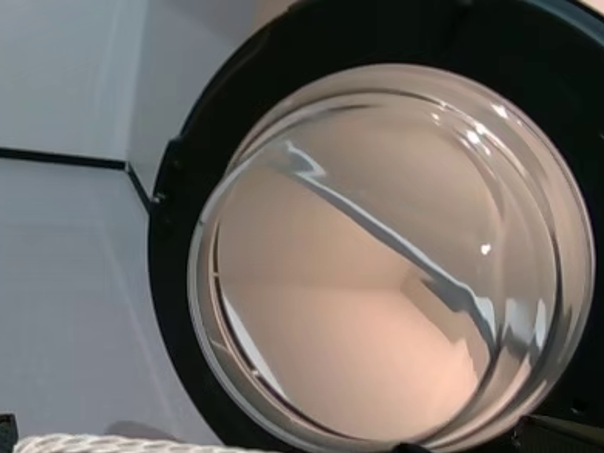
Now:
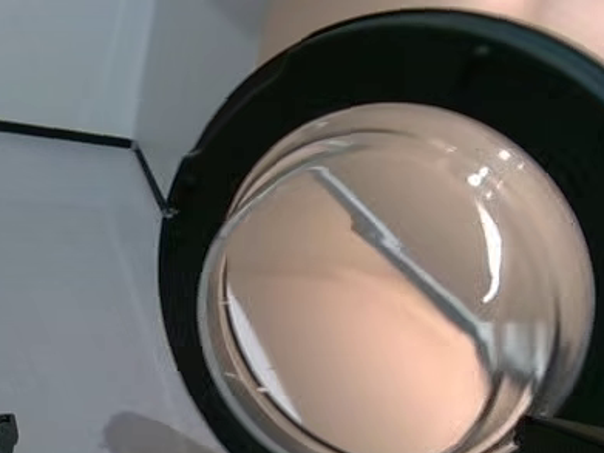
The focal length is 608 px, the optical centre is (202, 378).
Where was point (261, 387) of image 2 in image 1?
[254, 370]
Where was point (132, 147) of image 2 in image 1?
[125, 169]
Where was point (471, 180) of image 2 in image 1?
[463, 134]
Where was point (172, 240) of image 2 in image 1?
[161, 226]
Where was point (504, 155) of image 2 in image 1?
[495, 107]
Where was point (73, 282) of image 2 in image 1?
[68, 296]
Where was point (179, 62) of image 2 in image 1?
[170, 81]
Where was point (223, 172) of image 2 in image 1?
[211, 152]
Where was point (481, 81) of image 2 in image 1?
[467, 34]
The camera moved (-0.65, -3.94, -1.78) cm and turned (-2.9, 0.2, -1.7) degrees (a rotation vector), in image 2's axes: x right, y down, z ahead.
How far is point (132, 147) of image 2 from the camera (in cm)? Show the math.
Same point in image 1: (125, 169)
Lens distortion: small
Without the rotation = (125, 169) rotated by (2.9, -0.2, 1.7) degrees = (128, 132)
Shift in y = 132 - 147 = -15 px
Pixels from centre = 132 - 378 = -246 px
Depth = (focal length * move down - pixels from centre * move ahead) / shift = (608 * (-3.94) - (-246) * (-1.78)) / (-15) = (-2395.52 - 437.88) / (-15) = -2833.4 / (-15) = 188.9 cm
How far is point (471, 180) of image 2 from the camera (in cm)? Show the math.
Same point in image 1: (463, 134)
Lens distortion: small
Without the rotation = (463, 134) rotated by (2.9, -0.2, 1.7) degrees = (474, 106)
Shift in y = 106 - 180 = -74 px
Pixels from centre = 106 - 378 = -272 px
Depth = (focal length * move down - pixels from centre * move ahead) / shift = (608 * (-3.94) - (-272) * (-1.78)) / (-74) = (-2395.52 - 484.16) / (-74) = -2879.68 / (-74) = 38.9 cm
